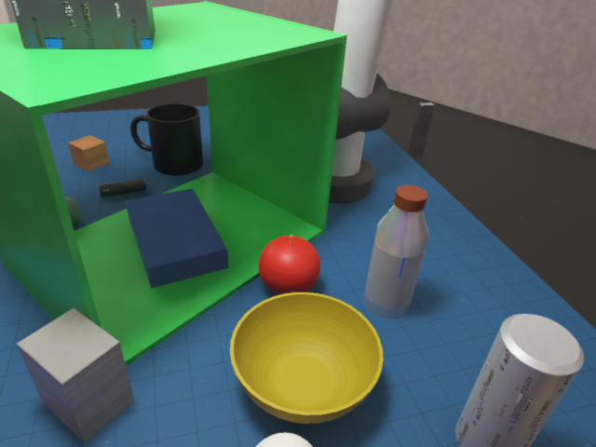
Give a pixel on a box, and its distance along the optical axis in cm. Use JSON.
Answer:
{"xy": [175, 237], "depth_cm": 53.7}

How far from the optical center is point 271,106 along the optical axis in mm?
585

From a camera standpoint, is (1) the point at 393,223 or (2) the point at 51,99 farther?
(1) the point at 393,223

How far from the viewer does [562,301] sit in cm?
53.6

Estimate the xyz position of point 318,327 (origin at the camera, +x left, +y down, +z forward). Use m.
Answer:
(-0.020, 0.105, 0.454)

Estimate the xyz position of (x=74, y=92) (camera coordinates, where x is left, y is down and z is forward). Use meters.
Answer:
(0.145, -0.085, 0.293)

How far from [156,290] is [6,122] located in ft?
0.813

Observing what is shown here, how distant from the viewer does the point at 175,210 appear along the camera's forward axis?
0.582 metres

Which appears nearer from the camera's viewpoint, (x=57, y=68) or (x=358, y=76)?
(x=57, y=68)

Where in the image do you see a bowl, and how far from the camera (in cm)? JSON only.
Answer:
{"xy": [305, 357], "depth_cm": 44.3}

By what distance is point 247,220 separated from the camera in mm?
627

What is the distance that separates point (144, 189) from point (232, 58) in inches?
14.16

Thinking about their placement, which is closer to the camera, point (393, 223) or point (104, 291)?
point (393, 223)

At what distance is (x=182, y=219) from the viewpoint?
0.568m

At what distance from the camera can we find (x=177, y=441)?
0.370m

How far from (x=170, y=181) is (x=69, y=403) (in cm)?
43.3

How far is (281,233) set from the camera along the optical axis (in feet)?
1.989

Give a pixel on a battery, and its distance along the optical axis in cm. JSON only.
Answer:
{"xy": [122, 187], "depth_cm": 66.5}

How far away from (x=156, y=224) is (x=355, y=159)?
304 mm

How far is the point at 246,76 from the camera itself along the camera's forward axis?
59.4 centimetres
